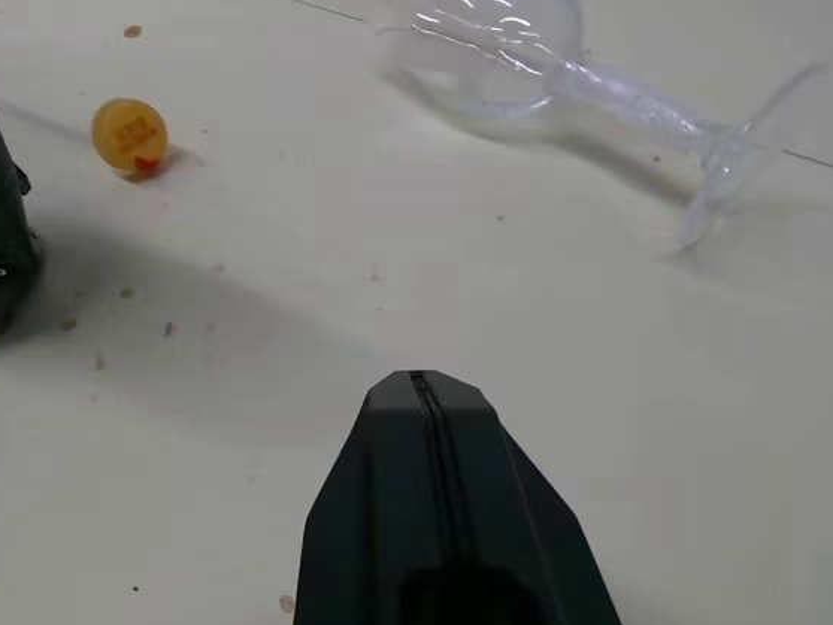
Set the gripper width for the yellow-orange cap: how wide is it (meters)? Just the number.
0.029
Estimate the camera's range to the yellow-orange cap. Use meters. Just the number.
0.243
